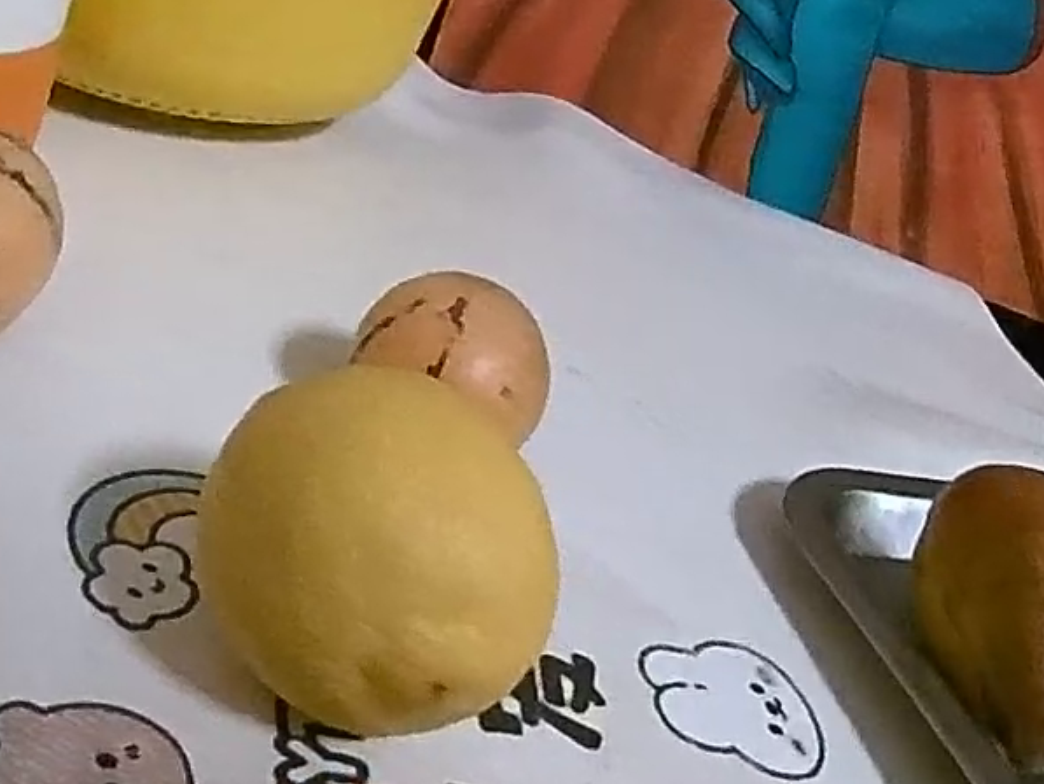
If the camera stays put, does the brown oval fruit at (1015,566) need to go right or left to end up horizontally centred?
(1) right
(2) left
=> (2) left
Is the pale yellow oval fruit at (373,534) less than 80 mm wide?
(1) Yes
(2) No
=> (1) Yes
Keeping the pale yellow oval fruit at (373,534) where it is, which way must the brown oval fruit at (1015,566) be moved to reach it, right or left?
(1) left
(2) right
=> (1) left
